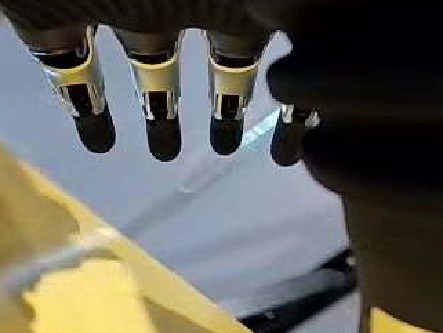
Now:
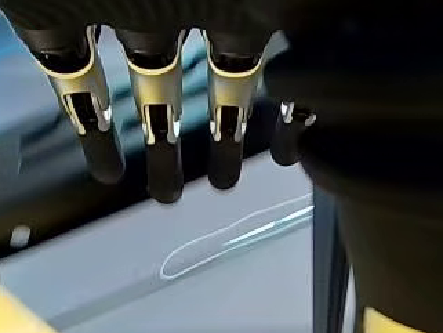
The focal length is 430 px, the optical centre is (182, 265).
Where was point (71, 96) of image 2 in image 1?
on the gripper
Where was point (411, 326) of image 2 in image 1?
on the gripper
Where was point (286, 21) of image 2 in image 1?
on the gripper
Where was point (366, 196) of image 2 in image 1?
on the gripper
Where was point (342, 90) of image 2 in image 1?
on the gripper
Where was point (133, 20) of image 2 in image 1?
on the gripper
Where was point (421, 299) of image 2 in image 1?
on the gripper
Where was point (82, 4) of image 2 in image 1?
on the gripper
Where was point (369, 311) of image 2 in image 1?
on the gripper
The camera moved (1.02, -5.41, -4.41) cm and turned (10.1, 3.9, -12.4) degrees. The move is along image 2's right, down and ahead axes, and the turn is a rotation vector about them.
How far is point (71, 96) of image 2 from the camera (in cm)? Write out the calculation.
In image 1: it moves with the camera, so can't triangulate
Depth ≈ 12.9 cm
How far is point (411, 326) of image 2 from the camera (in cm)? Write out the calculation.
In image 1: it moves with the camera, so can't triangulate
Depth ≈ 7.5 cm
